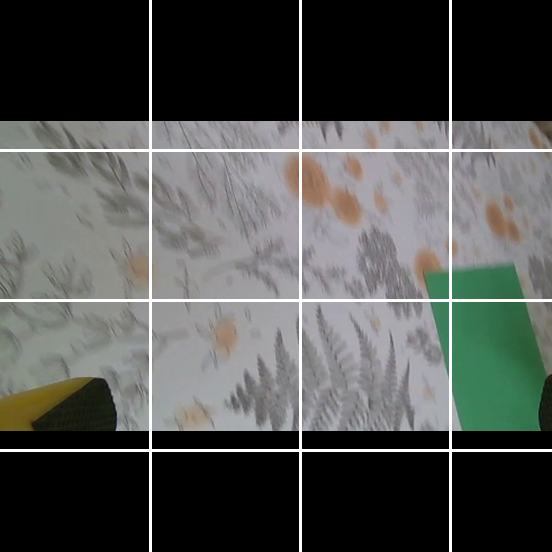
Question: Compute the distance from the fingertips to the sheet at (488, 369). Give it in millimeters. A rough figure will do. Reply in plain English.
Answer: The Euclidean distance from the gripper fingertips to the sheet at (488, 369) is 364 mm.

